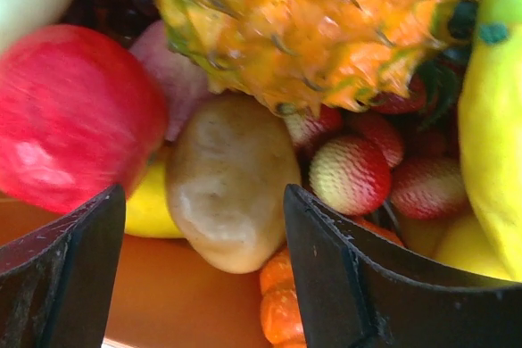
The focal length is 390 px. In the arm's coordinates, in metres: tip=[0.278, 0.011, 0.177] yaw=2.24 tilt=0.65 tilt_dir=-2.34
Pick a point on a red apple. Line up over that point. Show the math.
Red apple: at (68, 111)
Spot straight below the gripper: (207, 178)
Gap right in the picture ≈ -0.048 m
Gap up in the picture ≈ 0.031 m
Picture right, in the arm's axes = (cos(yaw), sin(yaw)) = (cos(2.24), sin(2.24)) = (-0.620, 0.784)
Picture up, in the arm's axes = (-sin(yaw), cos(yaw)) = (-0.784, -0.620)
Move = gap right × picture right + gap up × picture up = -0.048 × (-0.620, 0.784) + 0.031 × (-0.784, -0.620) = (0.005, -0.057) m
New position = tip + move = (0.278, 0.011) + (0.005, -0.057) = (0.283, -0.046) m
Length of the move = √(0.005² + (-0.057)²) = 0.057 m
Already lined up (within 0.02 m)? 0.057 ≥ 0.02, so no
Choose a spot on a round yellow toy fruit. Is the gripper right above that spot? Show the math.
Round yellow toy fruit: at (149, 223)
Spot straight below the gripper: (207, 178)
Gap right in the picture ≈ -0.037 m
Gap up in the picture ≈ -0.040 m
Picture right, in the arm's axes = (cos(yaw), sin(yaw)) = (cos(2.24), sin(2.24)) = (-0.620, 0.784)
Picture up, in the arm's axes = (-sin(yaw), cos(yaw)) = (-0.784, -0.620)
Move = gap right × picture right + gap up × picture up = -0.037 × (-0.620, 0.784) + (-0.040) × (-0.784, -0.620) = (0.054, -0.004) m
New position = tip + move = (0.278, 0.011) + (0.054, -0.004) = (0.332, 0.007) m
Length of the move = √(0.054² + (-0.004)²) = 0.054 m
Lined up (within 0.02 m)? 0.054 ≥ 0.02, so no
